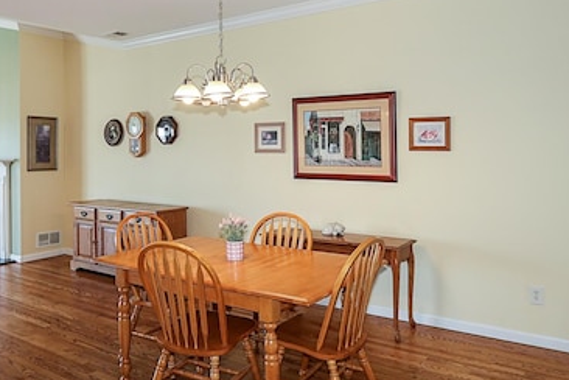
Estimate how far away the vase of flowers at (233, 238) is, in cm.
304.3
